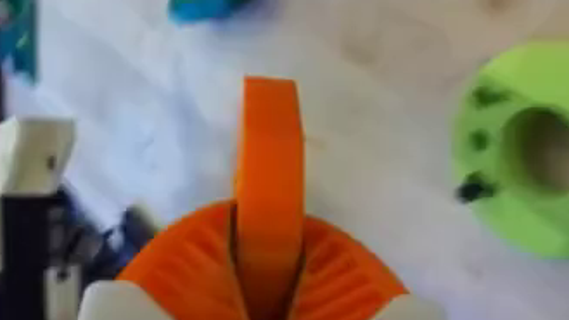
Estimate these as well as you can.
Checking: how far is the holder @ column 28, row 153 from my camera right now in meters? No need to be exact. 0.35
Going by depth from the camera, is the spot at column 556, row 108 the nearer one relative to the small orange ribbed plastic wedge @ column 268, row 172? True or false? false
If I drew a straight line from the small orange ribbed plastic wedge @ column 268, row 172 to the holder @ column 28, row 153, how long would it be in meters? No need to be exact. 0.24
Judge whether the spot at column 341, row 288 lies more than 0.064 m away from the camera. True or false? true
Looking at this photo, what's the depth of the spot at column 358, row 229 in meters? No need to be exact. 0.37
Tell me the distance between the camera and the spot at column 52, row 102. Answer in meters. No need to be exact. 0.79
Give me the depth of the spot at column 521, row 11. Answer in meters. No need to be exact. 0.28
